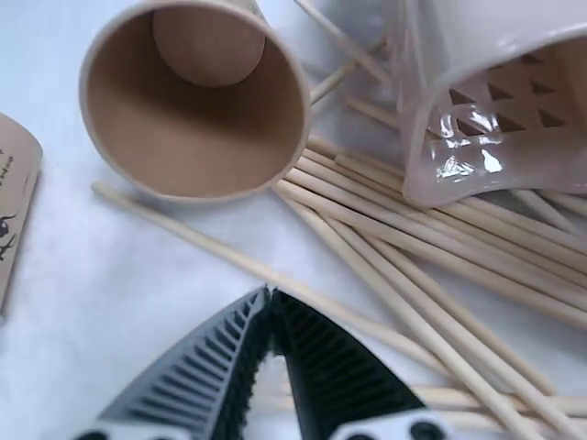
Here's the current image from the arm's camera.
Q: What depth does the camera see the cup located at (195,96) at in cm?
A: 20.0 cm
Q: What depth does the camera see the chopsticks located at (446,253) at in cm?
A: 15.6 cm
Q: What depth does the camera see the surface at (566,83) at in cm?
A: 17.2 cm
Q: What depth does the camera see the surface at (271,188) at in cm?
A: 18.5 cm
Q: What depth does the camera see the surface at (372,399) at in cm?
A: 8.6 cm
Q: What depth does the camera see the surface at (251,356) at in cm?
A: 10.6 cm
